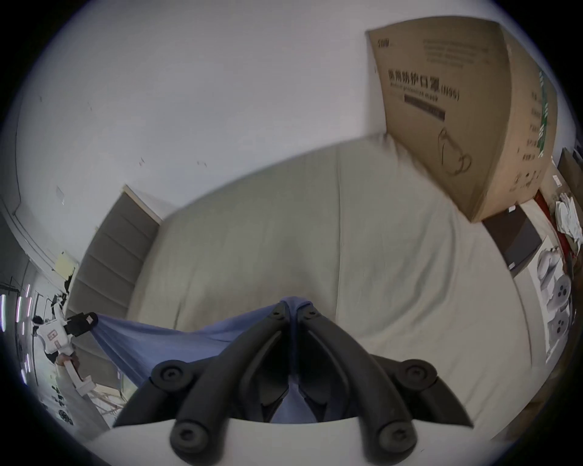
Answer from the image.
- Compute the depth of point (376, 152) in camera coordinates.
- about 576 mm
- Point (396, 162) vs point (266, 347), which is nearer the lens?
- point (266, 347)
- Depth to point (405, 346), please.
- about 226 mm
